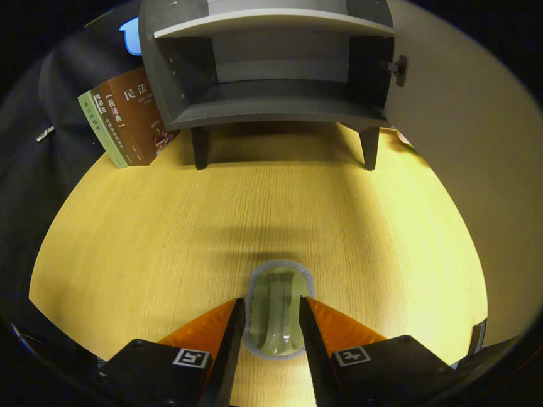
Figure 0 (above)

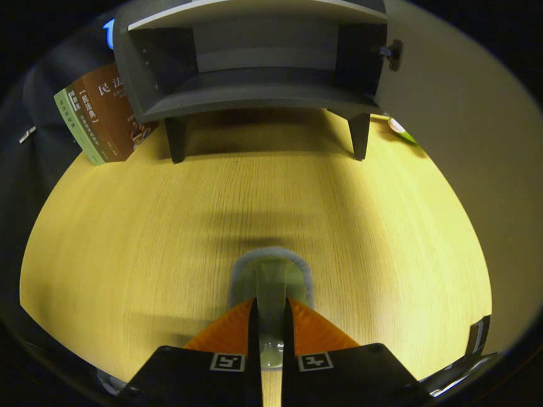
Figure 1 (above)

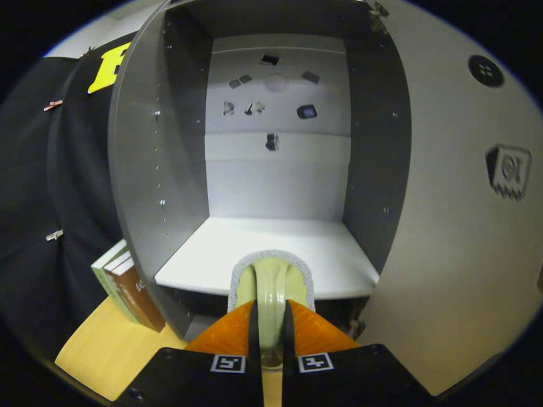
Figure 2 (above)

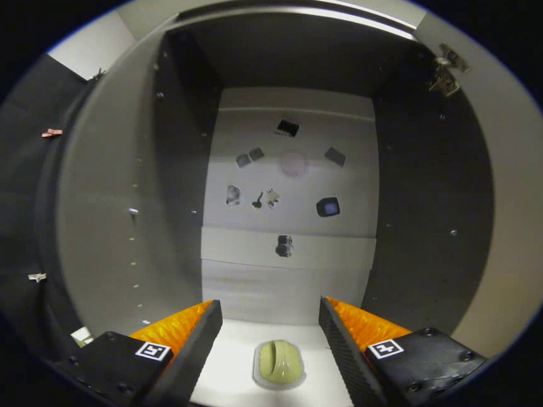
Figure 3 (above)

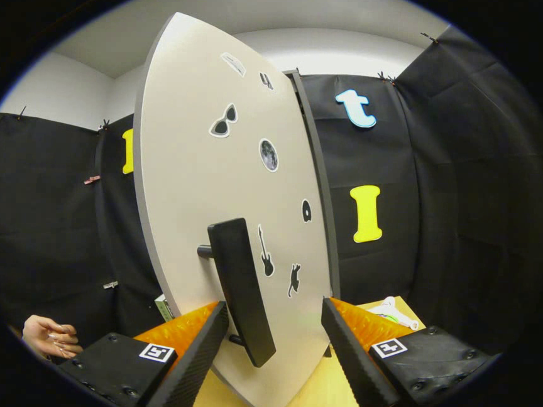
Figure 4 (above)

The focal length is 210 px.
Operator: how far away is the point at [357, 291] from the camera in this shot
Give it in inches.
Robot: 36.0 inches.
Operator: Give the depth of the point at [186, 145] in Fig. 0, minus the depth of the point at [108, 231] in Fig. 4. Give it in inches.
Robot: -16.7 inches.
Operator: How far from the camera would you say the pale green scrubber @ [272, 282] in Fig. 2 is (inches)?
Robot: 5.7 inches.
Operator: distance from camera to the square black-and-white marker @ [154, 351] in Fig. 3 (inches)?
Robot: 2.3 inches.
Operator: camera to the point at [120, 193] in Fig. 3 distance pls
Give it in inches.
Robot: 6.9 inches.
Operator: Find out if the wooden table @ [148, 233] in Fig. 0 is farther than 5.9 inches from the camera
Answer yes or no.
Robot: Yes.
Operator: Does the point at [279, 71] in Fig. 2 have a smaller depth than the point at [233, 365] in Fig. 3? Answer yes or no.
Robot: No.
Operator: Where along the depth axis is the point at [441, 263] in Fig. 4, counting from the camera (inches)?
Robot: 29.2 inches.
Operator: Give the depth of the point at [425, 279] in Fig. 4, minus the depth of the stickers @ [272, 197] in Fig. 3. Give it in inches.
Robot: 16.9 inches.
